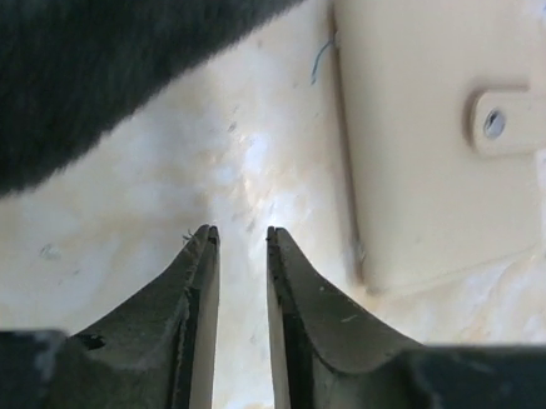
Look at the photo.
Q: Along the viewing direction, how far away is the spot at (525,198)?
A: 20.3 cm.
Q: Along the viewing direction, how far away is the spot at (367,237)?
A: 18.9 cm.
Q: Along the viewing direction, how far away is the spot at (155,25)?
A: 7.6 cm.
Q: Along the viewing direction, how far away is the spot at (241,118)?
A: 17.5 cm.
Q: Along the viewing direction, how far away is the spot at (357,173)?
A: 18.6 cm.
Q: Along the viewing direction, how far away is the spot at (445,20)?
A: 18.5 cm.
